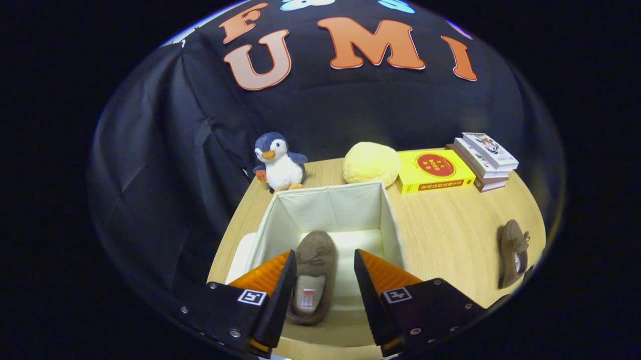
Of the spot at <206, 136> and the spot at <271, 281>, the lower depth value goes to the spot at <271, 281>.
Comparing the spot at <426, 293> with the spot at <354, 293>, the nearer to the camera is the spot at <426, 293>.
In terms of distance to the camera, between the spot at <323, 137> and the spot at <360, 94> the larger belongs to the spot at <323, 137>.
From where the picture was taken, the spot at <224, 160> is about 78.4 centimetres away.
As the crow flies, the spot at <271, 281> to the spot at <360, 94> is 67.2 centimetres.
